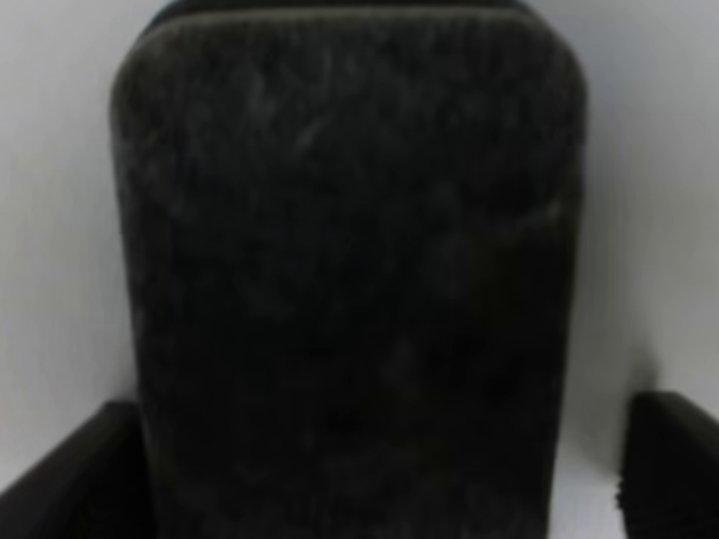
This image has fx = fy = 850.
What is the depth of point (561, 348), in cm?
9.8
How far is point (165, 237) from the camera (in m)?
0.089
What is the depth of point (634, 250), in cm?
11.7
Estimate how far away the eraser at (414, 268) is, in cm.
9.3
